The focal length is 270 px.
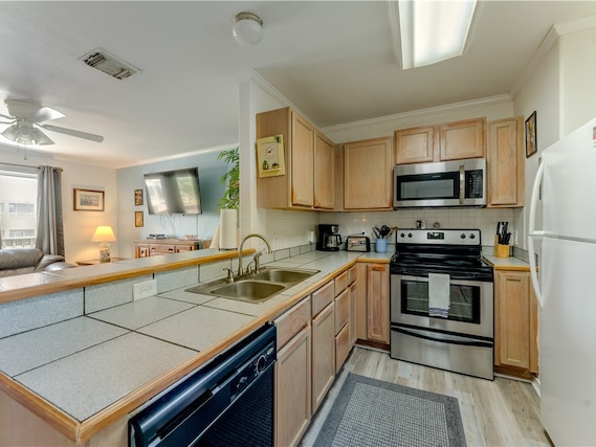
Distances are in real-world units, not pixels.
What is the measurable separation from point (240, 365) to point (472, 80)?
2844 millimetres

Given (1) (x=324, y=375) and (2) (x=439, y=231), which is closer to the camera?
(1) (x=324, y=375)

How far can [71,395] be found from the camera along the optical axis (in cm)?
56

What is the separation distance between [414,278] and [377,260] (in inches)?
13.8

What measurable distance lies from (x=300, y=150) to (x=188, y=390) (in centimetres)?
191

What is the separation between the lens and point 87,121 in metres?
3.02

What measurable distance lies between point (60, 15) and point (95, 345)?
1.85m

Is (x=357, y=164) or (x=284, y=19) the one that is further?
(x=357, y=164)

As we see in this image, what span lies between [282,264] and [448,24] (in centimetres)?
197

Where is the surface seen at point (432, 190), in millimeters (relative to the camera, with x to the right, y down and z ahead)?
(1299, -329, 2678)

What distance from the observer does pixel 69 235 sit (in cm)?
462

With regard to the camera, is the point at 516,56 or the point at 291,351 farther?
the point at 516,56

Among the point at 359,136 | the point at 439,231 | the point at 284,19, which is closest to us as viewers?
the point at 284,19

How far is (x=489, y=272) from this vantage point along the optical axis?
220cm

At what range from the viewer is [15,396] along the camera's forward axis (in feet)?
1.90

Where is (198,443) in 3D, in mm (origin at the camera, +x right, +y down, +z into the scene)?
(-282, 618, 732)

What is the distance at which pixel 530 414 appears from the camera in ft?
6.00

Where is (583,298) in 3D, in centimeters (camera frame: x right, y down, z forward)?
(122, 32, 121)

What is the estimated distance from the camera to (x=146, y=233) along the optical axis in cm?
523

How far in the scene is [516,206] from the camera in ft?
8.20

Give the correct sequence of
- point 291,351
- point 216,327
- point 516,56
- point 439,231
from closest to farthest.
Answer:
1. point 216,327
2. point 291,351
3. point 516,56
4. point 439,231

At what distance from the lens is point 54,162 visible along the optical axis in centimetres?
444

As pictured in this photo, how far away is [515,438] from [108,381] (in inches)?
85.6
